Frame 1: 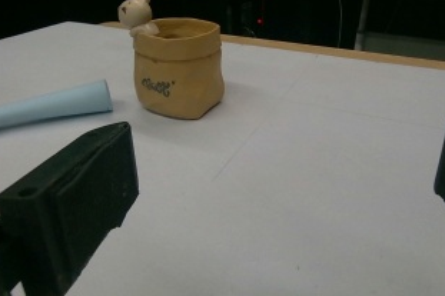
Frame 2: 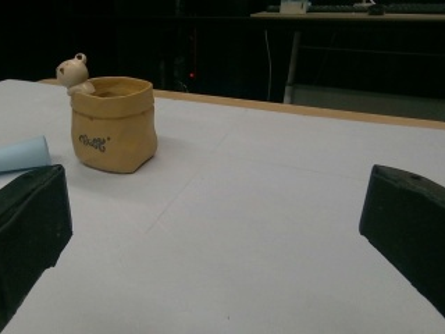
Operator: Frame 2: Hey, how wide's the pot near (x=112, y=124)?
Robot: 7.7 cm
